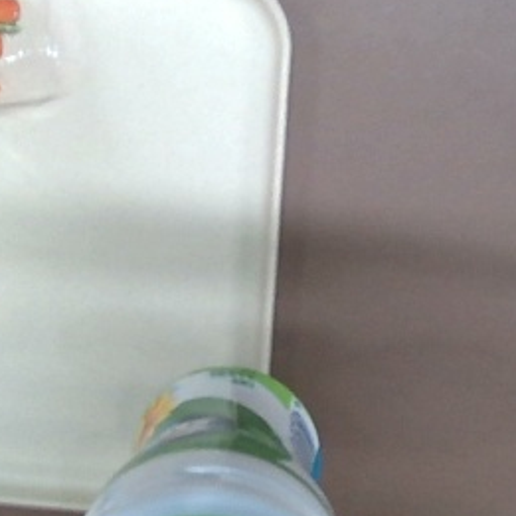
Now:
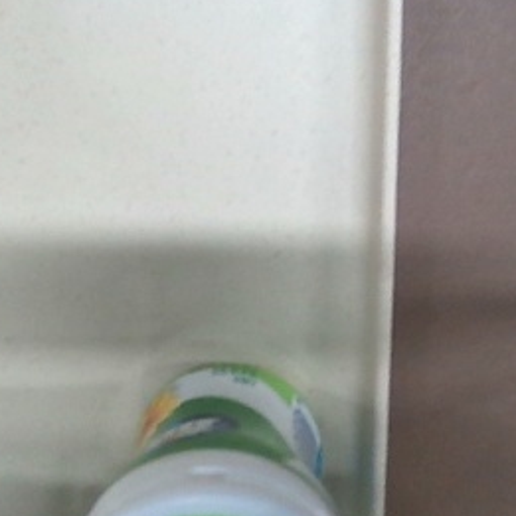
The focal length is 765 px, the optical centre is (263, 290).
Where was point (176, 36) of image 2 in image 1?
[166, 112]
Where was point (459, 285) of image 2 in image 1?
[318, 260]
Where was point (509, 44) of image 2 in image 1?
[349, 129]
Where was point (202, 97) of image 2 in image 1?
[178, 147]
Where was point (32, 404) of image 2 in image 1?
[74, 311]
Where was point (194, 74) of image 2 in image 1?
[175, 133]
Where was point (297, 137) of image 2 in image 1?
[230, 172]
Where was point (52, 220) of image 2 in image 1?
[91, 208]
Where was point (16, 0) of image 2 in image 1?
[78, 86]
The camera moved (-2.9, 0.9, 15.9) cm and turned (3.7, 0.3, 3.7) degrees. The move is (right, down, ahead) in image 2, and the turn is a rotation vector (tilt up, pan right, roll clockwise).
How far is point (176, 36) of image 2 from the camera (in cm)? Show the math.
Match in image 1: (166, 112)
Lens distortion: small
Without the rotation = (166, 112) rotated by (-3.7, -0.3, -3.7) degrees = (154, 170)
Shift in y = 170 - 36 = 134 px
Pixels from centre = 170 - 290 = -120 px
Depth = (focal length * move down - pixels from centre * move ahead) / shift = (765 * 0.9 - (-120) * 15.9) / 134 = (688.5 - (-1908)) / 134 = 2596.5 / 134 = 19.4 cm
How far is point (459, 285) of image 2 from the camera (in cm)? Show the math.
Match in image 1: (318, 260)
Lens distortion: small
Without the rotation = (318, 260) rotated by (-3.7, -0.3, -3.7) degrees = (313, 306)
Shift in x = 313 - 459 = -146 px
Pixels from centre = 313 - 263 = 50 px
Depth = (focal length * move right - pixels from centre * move ahead) / shift = (765 * (-2.9) - 50 * 15.9) / (-146) = (-2218.5 - 795) / (-146) = -3013.5 / (-146) = 20.6 cm
